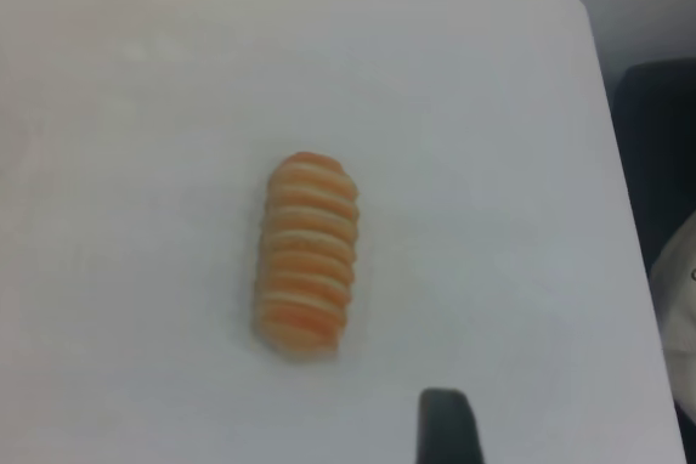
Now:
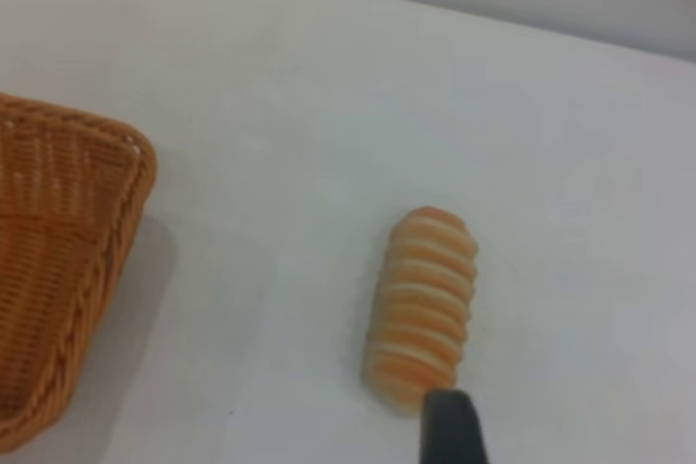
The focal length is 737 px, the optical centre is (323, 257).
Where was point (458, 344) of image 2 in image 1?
[346, 286]
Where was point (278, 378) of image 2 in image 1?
[168, 340]
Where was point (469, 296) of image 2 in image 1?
[353, 238]
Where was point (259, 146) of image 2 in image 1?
[124, 104]
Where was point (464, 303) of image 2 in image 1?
[349, 245]
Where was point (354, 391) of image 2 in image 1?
[247, 344]
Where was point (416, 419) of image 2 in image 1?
[313, 368]
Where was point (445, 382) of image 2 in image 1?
[335, 323]
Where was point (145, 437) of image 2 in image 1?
[31, 417]
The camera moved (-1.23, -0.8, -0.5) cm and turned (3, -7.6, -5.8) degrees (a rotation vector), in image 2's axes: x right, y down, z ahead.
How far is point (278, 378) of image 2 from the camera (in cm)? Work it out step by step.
In image 1: (168, 340)
Lens distortion: small
With the camera's turn undone = (168, 340) rotated by (-3, 7.6, 5.8) degrees = (258, 366)
Disparity in x = 258 - 278 = -20 px
Pixels from centre = 258 - 323 = -65 px
Depth = (focal length × move right - pixels from centre × move ahead) / disparity = (737 × (-1.23) - (-65) × (-0.5)) / (-20) = (-906.51 - 32.5) / (-20) = -939.01 / (-20) = 47.0 cm
